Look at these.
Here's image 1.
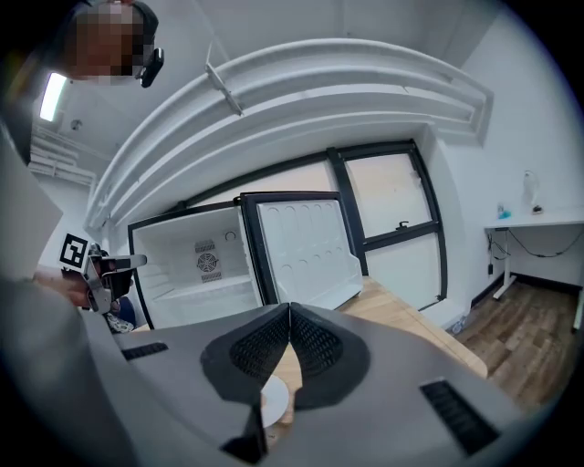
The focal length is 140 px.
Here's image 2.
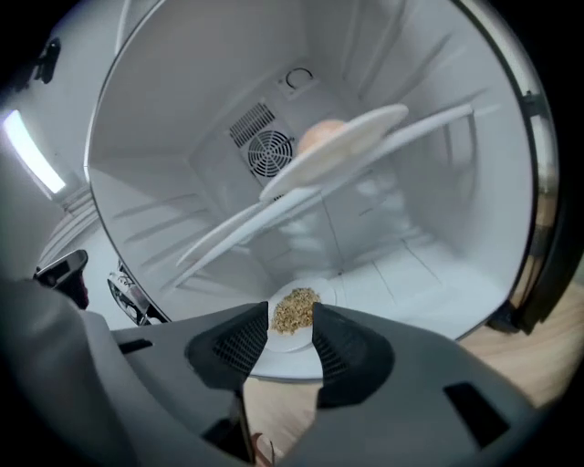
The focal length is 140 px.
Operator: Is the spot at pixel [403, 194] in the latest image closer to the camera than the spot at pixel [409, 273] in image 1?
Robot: Yes.
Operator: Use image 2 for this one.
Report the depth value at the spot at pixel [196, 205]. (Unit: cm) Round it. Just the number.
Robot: 24
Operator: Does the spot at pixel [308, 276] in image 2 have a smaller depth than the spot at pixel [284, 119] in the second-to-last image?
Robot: Yes.
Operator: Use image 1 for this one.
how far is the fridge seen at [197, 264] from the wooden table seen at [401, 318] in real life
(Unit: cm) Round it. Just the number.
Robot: 79
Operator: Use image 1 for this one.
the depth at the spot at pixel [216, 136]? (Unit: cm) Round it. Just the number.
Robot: 88
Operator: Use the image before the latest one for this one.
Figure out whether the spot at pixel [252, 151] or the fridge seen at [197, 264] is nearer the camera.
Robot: fridge seen at [197, 264]
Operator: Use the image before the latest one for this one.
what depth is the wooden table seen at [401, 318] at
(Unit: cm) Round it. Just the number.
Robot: 32
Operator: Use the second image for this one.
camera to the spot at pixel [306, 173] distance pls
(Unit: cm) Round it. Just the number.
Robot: 7
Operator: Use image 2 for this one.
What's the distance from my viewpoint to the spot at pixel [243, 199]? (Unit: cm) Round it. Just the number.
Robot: 27
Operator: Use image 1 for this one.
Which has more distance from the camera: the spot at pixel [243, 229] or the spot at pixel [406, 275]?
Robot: spot at pixel [406, 275]
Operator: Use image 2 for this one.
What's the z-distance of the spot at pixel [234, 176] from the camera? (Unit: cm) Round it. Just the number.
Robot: 25
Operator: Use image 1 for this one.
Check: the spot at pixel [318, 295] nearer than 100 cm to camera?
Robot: Yes.
